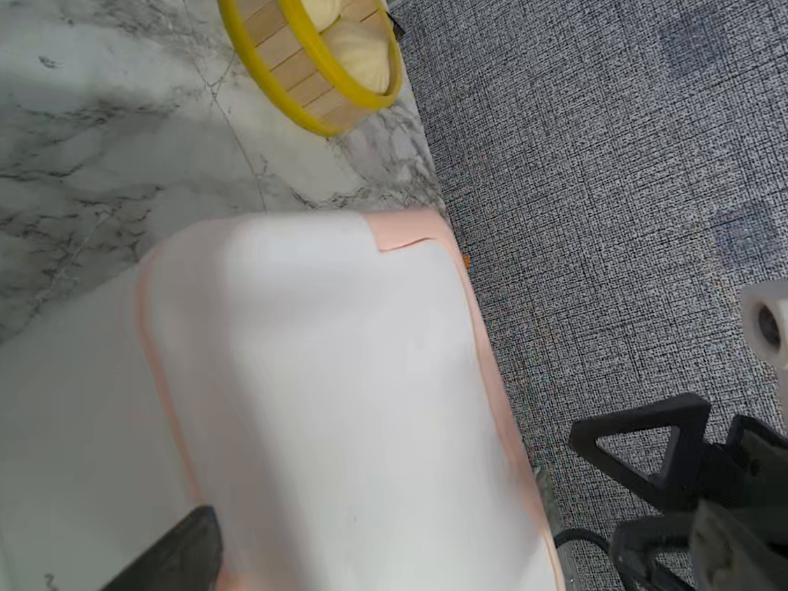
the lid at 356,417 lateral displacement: Left: 2.7 cm.
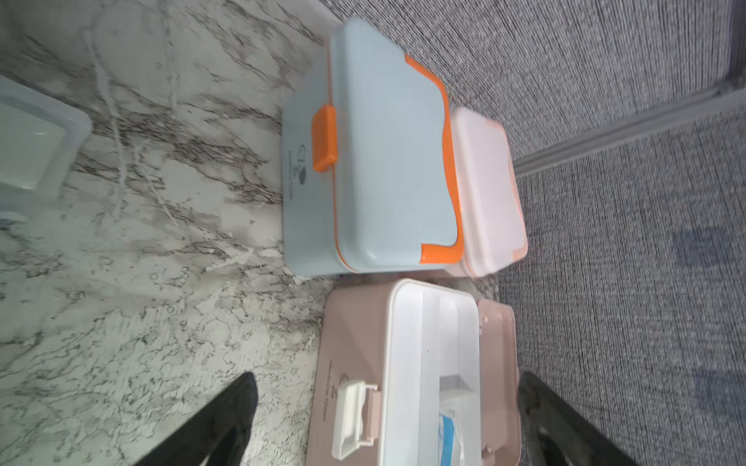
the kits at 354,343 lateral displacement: Left: 2.6 cm.
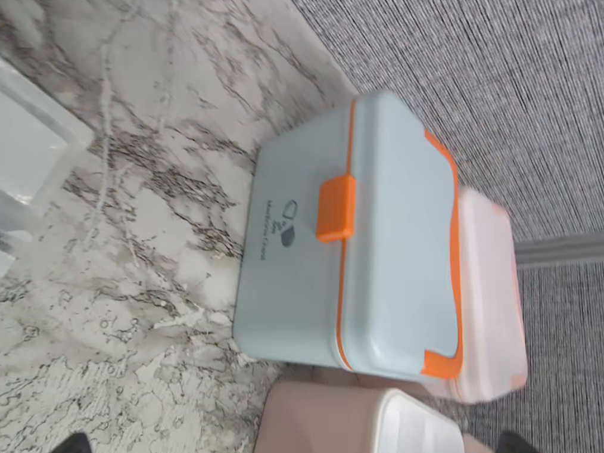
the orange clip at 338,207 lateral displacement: Right: 4.1 cm.
